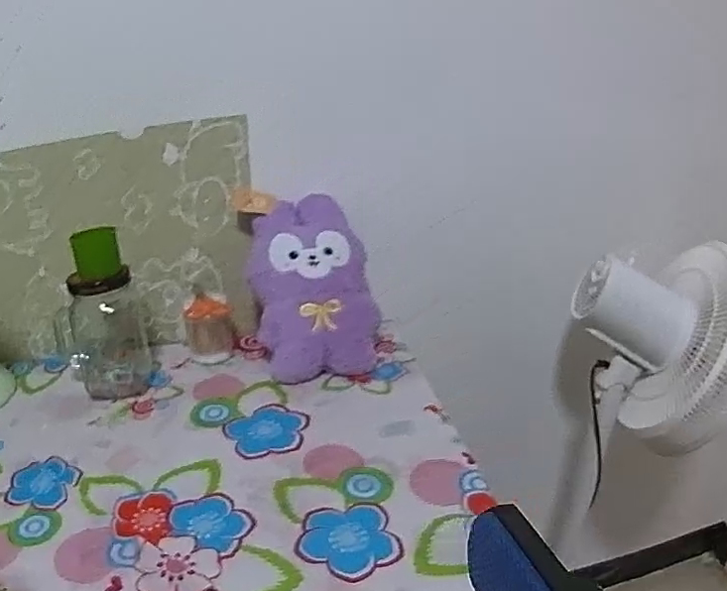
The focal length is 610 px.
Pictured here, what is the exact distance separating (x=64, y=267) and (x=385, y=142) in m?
0.44

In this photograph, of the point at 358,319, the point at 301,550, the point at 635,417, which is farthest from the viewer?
the point at 635,417

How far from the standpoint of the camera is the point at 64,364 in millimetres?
714

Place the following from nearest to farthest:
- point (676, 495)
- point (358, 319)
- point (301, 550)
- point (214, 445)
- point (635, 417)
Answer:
point (301, 550) → point (214, 445) → point (358, 319) → point (635, 417) → point (676, 495)

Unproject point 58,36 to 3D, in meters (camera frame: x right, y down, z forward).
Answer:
(-0.344, -0.318, 0.614)

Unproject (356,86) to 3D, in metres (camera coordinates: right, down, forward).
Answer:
(0.000, -0.254, 0.720)

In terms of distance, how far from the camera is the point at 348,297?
67.6 cm

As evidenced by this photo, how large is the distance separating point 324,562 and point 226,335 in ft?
1.20

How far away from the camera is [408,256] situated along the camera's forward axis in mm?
807

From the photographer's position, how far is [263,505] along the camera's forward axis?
469 millimetres

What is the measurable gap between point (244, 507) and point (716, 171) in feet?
2.90

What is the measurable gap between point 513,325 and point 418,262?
18.3 centimetres

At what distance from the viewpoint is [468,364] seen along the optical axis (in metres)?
0.88

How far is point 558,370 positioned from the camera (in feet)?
3.05

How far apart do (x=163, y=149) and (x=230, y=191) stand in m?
0.10

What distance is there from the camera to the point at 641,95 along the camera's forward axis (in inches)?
31.67

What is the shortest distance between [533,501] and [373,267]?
537 millimetres

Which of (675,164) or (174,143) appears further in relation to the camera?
(675,164)

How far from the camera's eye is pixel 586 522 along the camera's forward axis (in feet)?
3.56

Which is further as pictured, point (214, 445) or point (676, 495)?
point (676, 495)

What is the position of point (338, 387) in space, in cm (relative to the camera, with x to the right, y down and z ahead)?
(-2.6, 9.8, 65.1)

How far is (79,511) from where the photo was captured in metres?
0.45

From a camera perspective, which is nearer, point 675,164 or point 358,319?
point 358,319
